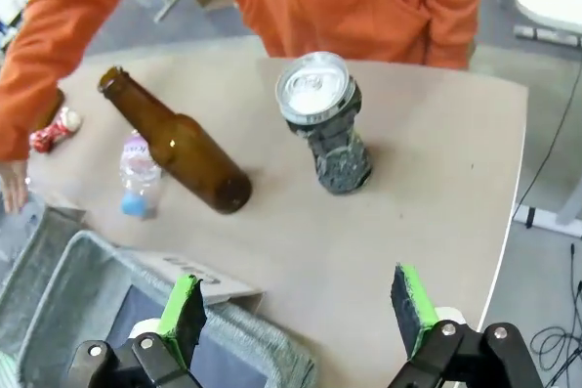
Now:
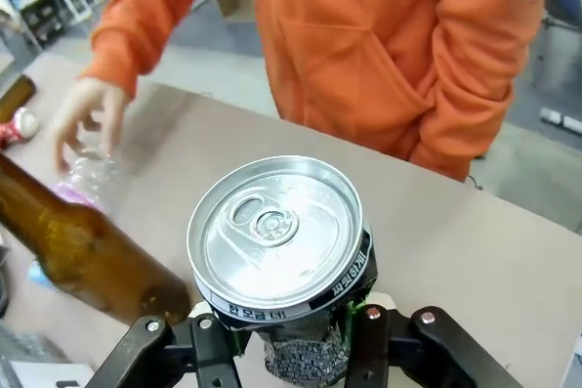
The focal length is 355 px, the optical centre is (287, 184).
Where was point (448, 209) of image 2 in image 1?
[409, 84]
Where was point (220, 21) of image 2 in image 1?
[199, 12]
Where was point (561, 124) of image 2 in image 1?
[535, 37]
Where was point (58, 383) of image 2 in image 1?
[164, 258]
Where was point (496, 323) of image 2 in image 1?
[457, 144]
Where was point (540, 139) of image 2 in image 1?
[517, 54]
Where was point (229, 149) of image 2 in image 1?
[252, 86]
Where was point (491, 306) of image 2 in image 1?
[451, 134]
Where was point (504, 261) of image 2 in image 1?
[454, 107]
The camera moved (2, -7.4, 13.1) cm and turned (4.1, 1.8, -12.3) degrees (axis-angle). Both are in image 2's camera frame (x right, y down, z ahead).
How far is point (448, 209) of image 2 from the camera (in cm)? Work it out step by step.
Same point in image 1: (409, 84)
Lens distortion: too large to triangulate
Depth ≈ 25.4 cm
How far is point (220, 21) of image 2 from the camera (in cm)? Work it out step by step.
Same point in image 1: (199, 12)
Lens distortion: too large to triangulate
Depth ≈ 254.0 cm
